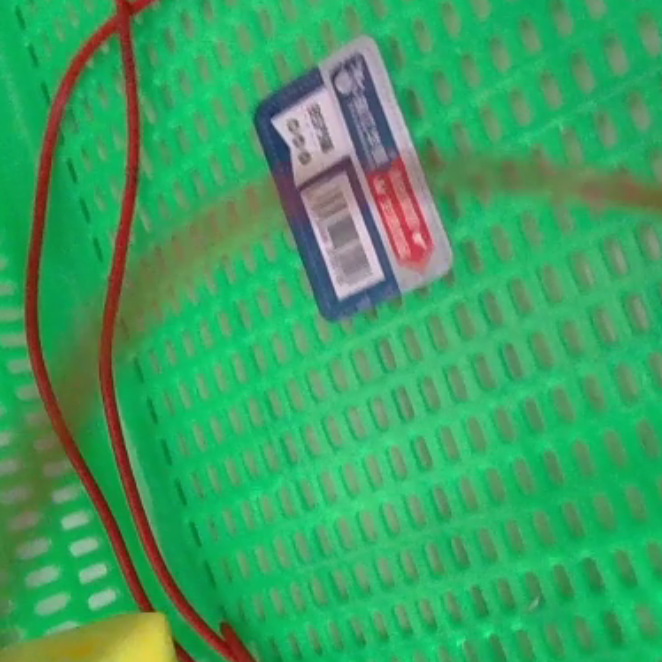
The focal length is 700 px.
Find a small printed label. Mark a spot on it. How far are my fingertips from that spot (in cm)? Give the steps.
Where the fingertips would meet: at (426, 650), depth ≈ 9.4 cm
Small printed label: at (361, 216), depth ≈ 15.3 cm
Ahead = object depth - fingertip depth = 15.3 - 9.4 = 5.9 cm
Right of the fingertips ≈ -1.3 cm
Down from the fingertips ≈ -7.4 cm
Straight-line distance = sqrt(ahead^2 + right^2 + down^2) = sqrt(5.9^2 + (-1.3)^2 + (-7.4)^2) = 9.6 cm
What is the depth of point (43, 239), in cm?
19.1
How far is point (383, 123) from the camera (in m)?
0.149
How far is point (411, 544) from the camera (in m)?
0.159
